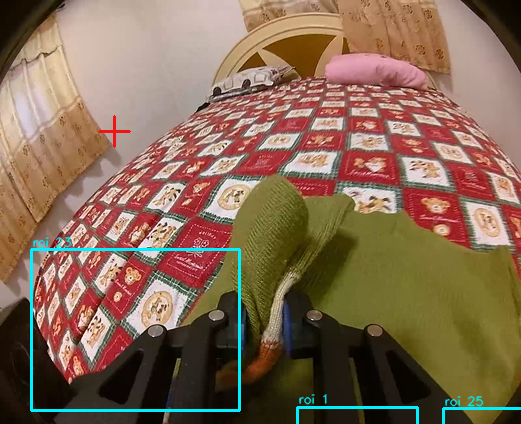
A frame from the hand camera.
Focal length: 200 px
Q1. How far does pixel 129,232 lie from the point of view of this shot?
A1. 34.0 cm from the camera.

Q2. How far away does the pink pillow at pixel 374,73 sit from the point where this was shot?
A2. Maybe 62.7 cm.

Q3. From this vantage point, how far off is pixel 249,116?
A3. 64.9 cm or so.

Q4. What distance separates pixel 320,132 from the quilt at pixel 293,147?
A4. That's roughly 8.8 cm.

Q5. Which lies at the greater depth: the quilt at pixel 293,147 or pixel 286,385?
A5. The quilt at pixel 293,147, by depth.

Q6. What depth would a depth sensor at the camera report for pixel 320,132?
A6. It's about 39.1 cm away.

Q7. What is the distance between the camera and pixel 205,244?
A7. About 24.9 cm.

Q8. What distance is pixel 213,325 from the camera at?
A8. That's 7.1 cm.

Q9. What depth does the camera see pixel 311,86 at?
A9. Around 83.3 cm.

